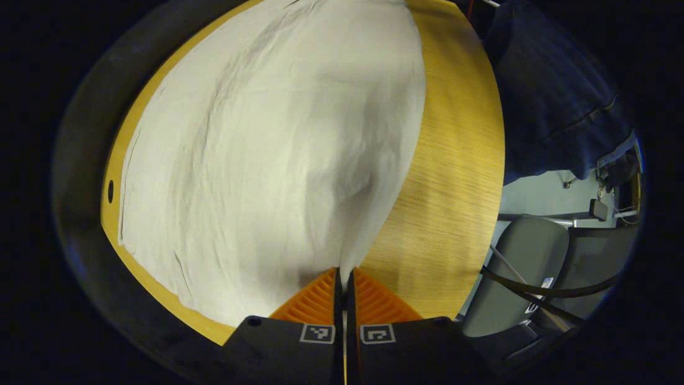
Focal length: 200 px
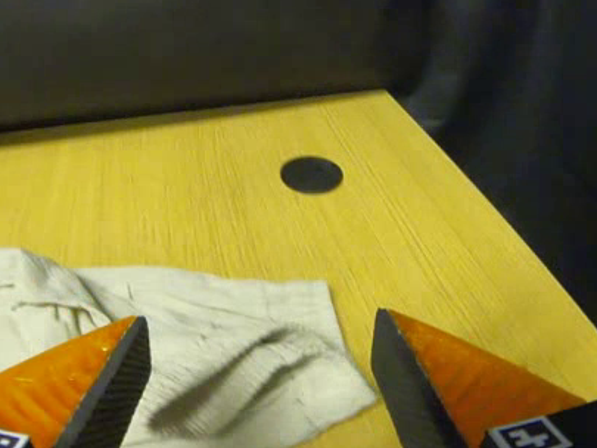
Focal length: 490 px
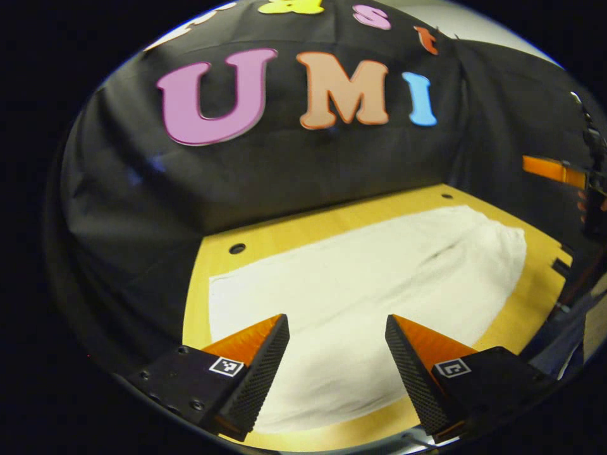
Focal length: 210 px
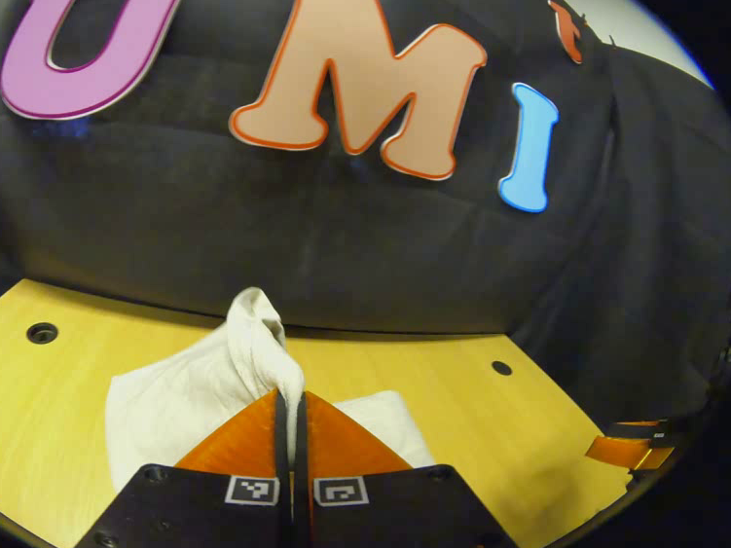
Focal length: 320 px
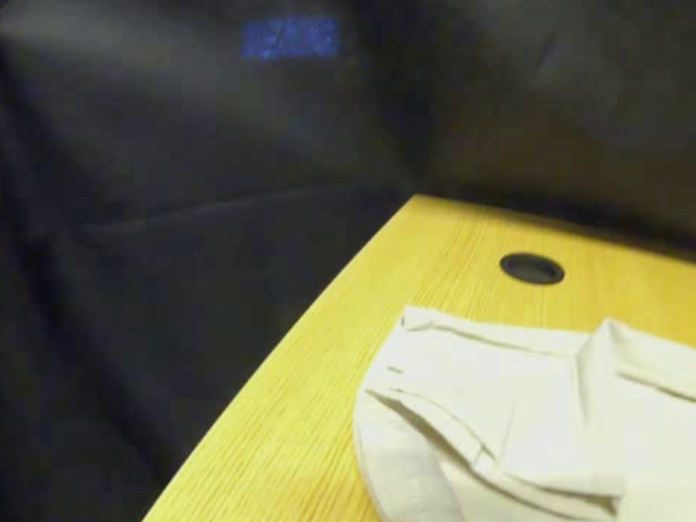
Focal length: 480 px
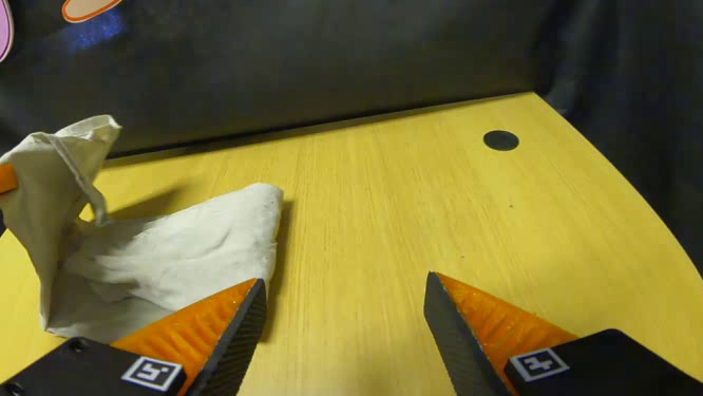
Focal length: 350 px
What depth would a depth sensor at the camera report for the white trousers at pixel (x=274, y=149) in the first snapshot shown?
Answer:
Approximately 15 cm.
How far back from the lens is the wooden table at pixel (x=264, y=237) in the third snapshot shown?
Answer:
Approximately 62 cm.
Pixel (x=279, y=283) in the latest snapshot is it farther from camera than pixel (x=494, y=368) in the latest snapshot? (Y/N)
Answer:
Y.
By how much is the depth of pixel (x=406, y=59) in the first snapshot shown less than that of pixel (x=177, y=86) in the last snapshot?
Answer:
32 cm.
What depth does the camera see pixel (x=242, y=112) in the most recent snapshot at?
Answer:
Approximately 52 cm.
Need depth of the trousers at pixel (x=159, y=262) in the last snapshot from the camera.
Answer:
Approximately 33 cm.
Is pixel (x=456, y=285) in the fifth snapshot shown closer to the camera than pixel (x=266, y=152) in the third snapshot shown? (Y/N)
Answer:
Y.
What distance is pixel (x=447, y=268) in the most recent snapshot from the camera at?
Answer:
Approximately 33 cm.
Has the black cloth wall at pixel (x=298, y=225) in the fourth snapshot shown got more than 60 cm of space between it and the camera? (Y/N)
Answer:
N.
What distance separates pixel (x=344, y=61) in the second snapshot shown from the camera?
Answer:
Approximately 46 cm.
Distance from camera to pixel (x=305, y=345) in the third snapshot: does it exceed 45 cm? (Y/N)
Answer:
N.
